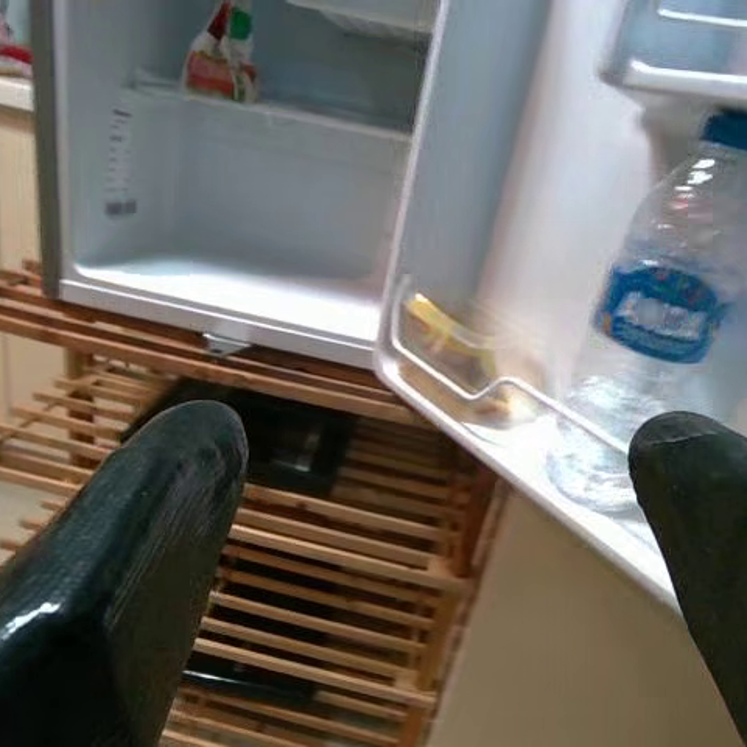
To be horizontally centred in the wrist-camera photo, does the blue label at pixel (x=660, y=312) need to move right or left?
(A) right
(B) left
B
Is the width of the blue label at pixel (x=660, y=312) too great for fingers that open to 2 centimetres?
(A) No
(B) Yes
B
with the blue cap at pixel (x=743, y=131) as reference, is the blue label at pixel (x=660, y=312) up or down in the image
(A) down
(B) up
A
